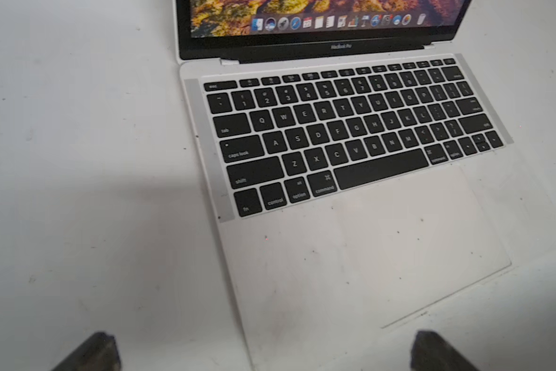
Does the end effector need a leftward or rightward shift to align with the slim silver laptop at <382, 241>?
Right

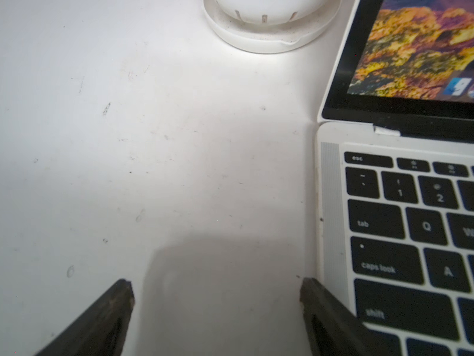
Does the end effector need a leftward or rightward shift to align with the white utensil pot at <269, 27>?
Right

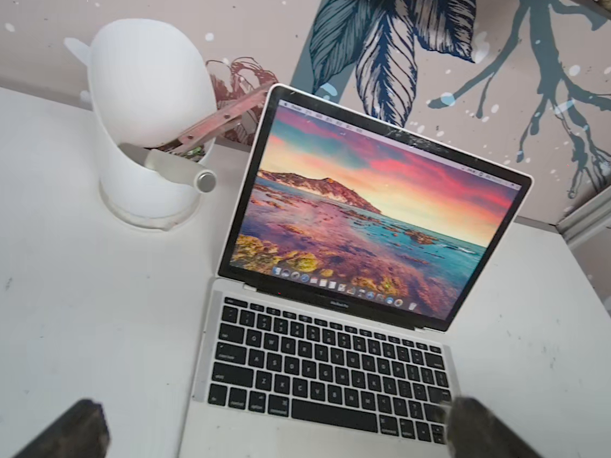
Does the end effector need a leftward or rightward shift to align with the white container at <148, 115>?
Left

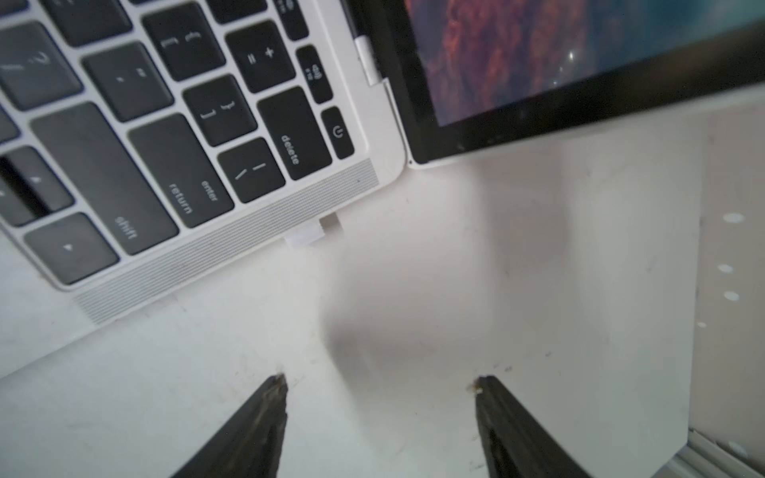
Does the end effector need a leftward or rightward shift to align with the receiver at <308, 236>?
Left

